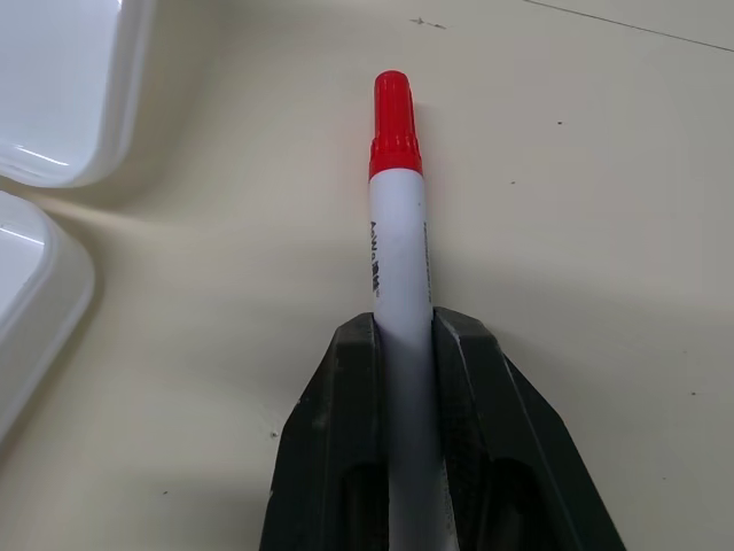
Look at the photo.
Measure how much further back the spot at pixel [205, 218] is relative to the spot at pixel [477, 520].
53 millimeters
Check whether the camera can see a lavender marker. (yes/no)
No
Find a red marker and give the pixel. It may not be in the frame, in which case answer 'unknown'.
[400, 246]
